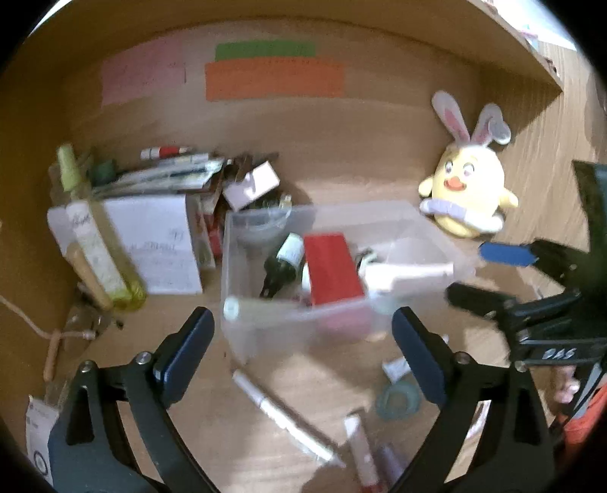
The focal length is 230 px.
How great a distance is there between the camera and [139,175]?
22.7 cm

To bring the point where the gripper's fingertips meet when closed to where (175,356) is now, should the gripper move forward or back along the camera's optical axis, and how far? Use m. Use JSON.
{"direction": "back", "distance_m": 0.060}

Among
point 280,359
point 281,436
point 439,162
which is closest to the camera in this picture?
point 281,436

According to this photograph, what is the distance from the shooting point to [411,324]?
0.298 ft

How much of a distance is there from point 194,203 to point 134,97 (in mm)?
215

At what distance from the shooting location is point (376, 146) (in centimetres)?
37.4

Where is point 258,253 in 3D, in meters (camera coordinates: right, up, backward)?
(-0.062, -0.010, -0.322)

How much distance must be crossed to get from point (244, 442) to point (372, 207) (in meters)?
0.317

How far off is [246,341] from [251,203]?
0.627 ft

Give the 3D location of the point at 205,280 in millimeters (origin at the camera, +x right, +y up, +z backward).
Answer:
(-132, -47, -292)

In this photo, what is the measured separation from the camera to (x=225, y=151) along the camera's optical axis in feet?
1.067

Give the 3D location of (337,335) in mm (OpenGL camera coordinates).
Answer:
(32, -85, -209)

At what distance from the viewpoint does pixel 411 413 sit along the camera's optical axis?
0.519ft

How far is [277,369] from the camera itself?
7.99 inches

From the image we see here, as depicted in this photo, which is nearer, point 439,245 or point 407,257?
point 439,245

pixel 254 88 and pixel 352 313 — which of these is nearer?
pixel 352 313

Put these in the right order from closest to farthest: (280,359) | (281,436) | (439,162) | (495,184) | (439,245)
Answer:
(281,436) < (280,359) < (439,245) < (495,184) < (439,162)

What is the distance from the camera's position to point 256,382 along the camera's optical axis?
0.190 m

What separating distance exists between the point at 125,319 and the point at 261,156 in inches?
12.24

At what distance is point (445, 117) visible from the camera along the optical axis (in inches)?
12.99

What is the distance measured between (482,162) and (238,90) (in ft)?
1.340

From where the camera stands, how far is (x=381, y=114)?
0.338m

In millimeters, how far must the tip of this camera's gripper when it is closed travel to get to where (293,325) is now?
51

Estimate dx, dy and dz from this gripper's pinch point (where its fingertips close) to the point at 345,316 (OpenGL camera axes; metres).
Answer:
(0.035, -0.023, -0.054)

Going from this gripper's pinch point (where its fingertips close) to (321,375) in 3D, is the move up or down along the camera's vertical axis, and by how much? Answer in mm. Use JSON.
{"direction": "down", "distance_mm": 89}

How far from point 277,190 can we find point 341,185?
121 millimetres

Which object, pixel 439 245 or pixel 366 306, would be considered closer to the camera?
pixel 366 306
